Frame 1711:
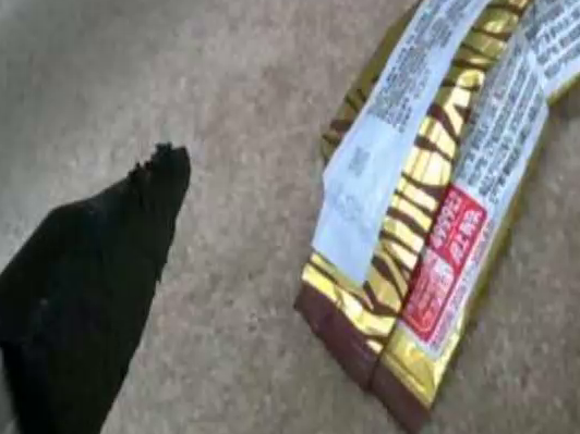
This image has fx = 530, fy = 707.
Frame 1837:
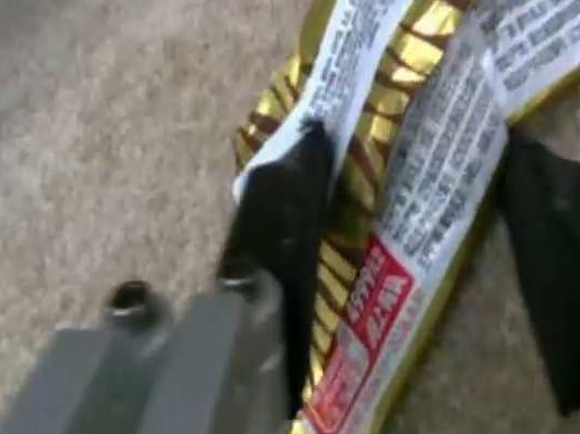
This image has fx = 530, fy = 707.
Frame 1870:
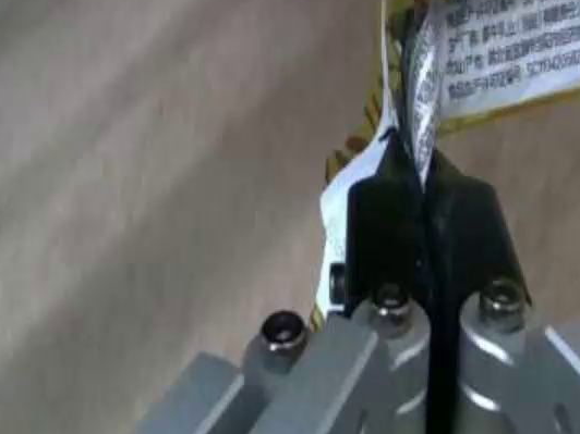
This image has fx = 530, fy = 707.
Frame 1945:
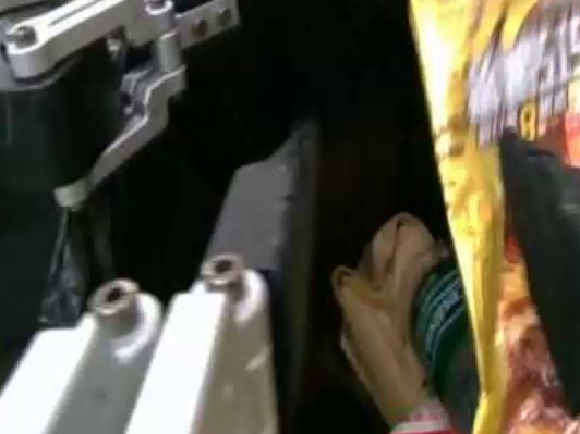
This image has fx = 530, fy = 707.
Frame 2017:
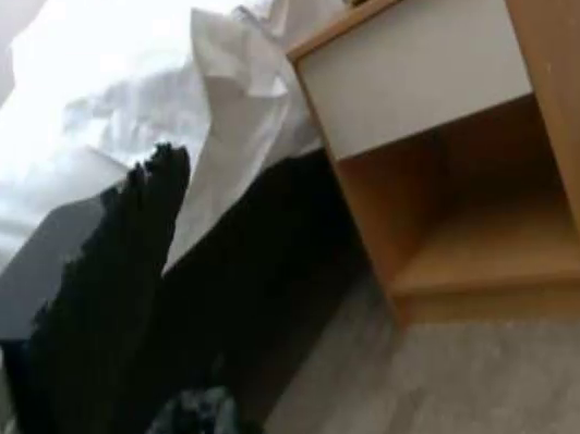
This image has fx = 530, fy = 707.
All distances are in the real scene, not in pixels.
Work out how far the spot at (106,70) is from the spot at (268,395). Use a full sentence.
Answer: The real-world distance between the spot at (106,70) and the spot at (268,395) is approximately 61.1 cm.
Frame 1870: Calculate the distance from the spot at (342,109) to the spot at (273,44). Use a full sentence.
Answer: The real-world distance between the spot at (342,109) and the spot at (273,44) is approximately 8.4 cm.
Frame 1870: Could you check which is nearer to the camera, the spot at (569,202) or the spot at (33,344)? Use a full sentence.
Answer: Between the spot at (569,202) and the spot at (33,344), the one closer to the camera is the spot at (569,202).
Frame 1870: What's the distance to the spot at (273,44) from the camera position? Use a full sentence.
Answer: The depth of the spot at (273,44) is 37.6 cm.
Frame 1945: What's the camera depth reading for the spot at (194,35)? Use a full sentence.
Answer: The spot at (194,35) lies at roughly 21.9 cm from the camera.
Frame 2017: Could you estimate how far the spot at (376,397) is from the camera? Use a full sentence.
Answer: The scene depth at the spot at (376,397) is 88.8 cm.
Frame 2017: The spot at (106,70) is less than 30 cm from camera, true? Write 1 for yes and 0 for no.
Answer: 0
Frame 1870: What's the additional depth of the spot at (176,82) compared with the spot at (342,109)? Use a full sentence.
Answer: Behind the spot at (342,109), at a greater camera distance, sits the spot at (176,82), by 8.6 cm.
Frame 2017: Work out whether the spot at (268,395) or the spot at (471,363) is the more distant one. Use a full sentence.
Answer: For the spot at (268,395) versus the spot at (471,363), the deeper object is the spot at (268,395).
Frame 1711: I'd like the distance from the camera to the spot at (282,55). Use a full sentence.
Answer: The distance from the camera to the spot at (282,55) is 21.7 cm.
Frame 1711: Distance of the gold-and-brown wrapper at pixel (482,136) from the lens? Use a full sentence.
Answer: From the lens, the gold-and-brown wrapper at pixel (482,136) is about 14.6 cm away.
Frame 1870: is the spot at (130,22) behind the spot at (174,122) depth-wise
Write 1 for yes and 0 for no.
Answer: 1
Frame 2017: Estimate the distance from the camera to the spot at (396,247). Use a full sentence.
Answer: Measured from the camera, the spot at (396,247) is 97.6 cm away.
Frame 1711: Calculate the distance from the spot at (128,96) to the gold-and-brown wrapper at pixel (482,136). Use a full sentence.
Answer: In the real scene, the spot at (128,96) and the gold-and-brown wrapper at pixel (482,136) are separated by 16.0 cm, point to point.
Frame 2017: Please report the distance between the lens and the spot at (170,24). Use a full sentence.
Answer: The camera sees the spot at (170,24) at a depth of 71.5 cm.
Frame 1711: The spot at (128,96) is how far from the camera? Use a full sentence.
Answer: Looking through the camera, the spot at (128,96) is about 24.3 cm away.
